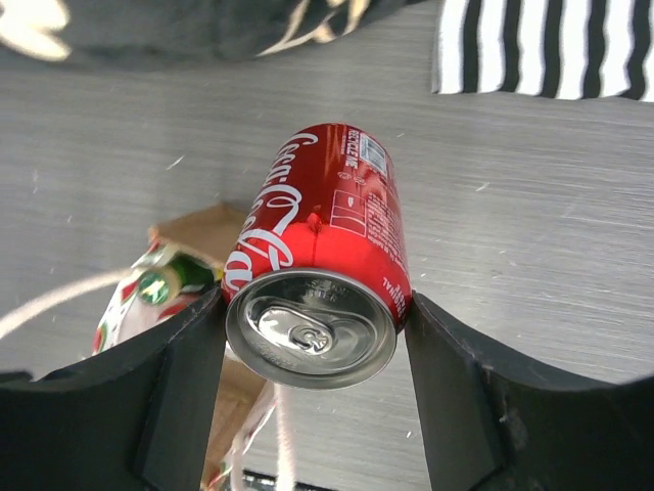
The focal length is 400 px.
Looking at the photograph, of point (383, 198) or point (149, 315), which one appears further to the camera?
point (149, 315)

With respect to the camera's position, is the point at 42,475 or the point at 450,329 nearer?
the point at 42,475

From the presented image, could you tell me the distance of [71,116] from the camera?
474 mm

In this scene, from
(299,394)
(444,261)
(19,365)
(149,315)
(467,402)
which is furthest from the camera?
(19,365)

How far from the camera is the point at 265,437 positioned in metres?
0.505

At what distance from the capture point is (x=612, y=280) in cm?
41.8

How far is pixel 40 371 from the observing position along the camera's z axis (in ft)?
1.764

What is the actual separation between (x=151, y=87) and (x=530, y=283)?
475mm

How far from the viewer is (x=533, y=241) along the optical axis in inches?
16.68

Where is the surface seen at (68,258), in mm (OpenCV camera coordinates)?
(-320, 10, 504)

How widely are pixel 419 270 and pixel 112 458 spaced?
0.404 metres

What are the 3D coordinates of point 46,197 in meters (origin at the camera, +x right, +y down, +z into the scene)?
(-0.343, -0.065, 0.495)

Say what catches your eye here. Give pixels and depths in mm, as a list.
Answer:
- striped cloth (541, 46): 384 mm
- red cola can (327, 235): 118 mm

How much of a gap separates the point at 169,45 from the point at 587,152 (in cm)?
40.3

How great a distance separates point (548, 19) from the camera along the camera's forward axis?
0.381m

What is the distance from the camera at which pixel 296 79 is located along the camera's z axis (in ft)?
1.414

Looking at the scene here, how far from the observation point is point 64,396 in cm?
5.4

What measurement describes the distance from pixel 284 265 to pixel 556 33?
41.4 cm
